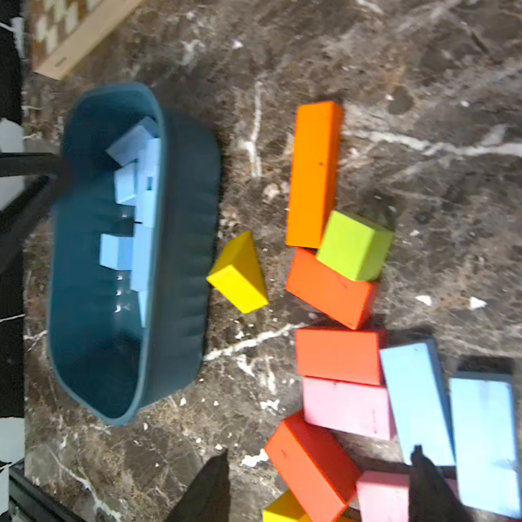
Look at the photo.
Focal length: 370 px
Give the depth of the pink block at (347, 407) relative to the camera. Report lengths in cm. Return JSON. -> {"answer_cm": 22.9}
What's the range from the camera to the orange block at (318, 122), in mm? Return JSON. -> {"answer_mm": 244}
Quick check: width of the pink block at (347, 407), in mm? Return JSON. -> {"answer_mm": 29}
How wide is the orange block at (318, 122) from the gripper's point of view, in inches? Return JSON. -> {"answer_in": 1.2}
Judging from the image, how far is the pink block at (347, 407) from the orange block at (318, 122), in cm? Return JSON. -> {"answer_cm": 17.0}
